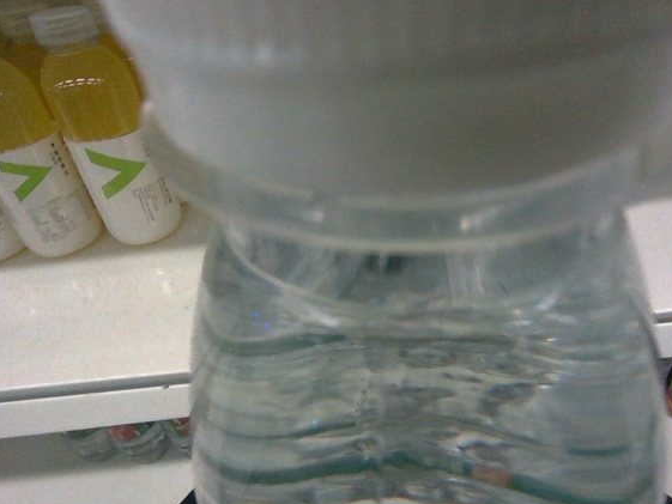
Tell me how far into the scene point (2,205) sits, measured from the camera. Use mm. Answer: 397 millimetres.
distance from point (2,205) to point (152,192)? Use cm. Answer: 11.9 centimetres.
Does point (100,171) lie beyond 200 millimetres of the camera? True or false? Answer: True.
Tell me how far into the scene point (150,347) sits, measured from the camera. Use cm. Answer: 32.9 centimetres.
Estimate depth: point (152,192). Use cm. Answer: 40.5 centimetres.
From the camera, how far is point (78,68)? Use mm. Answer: 358 millimetres.
